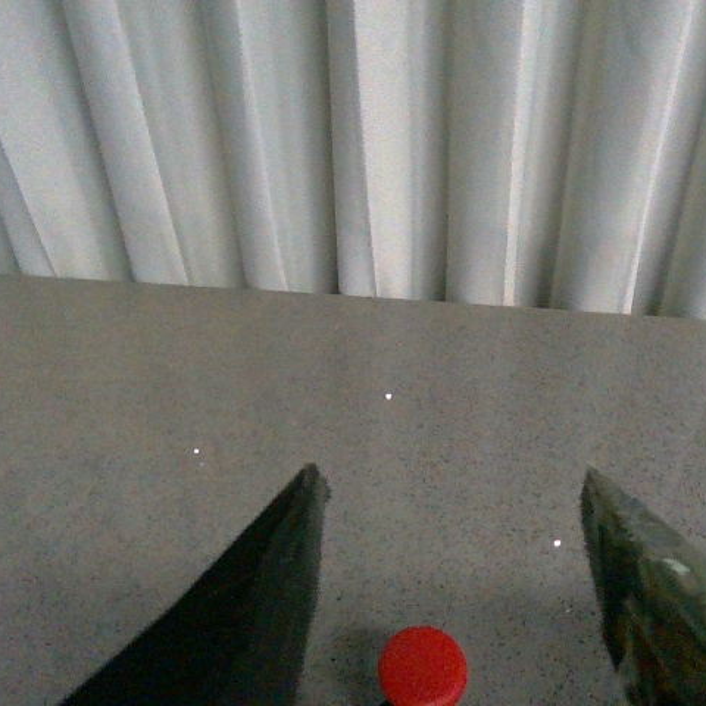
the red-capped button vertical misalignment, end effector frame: Down: 16 cm
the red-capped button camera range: 24 cm
